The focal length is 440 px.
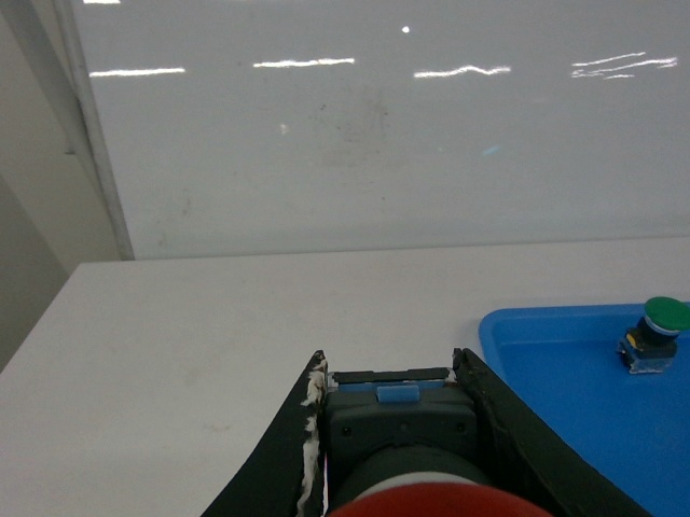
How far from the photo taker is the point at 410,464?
0.254 feet

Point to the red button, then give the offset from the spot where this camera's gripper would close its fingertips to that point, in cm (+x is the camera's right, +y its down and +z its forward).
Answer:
(404, 453), offset (0.1, 1.1, -2.0)

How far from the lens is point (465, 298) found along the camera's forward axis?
1.676 ft

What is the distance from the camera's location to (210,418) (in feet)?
1.354

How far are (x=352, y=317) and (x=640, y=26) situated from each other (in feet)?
1.536

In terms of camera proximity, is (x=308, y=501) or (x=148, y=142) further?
(x=148, y=142)

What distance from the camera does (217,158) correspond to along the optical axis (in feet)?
1.841

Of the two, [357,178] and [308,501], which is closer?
[308,501]

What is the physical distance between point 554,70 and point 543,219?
187mm

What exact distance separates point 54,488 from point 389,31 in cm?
56.0

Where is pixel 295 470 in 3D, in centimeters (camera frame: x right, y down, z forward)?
(-0.9, 3.0, 6.6)

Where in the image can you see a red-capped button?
(437, 502)

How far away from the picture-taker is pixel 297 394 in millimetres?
79

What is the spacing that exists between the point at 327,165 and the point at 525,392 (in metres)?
0.354

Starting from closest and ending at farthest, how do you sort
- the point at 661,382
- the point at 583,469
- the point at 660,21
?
the point at 583,469, the point at 661,382, the point at 660,21

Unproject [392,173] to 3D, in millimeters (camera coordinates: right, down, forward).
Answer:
(50, -126, 568)

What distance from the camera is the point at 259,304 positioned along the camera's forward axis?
52.3 cm

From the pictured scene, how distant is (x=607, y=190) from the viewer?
1.897 feet

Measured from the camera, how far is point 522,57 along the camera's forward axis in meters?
0.508
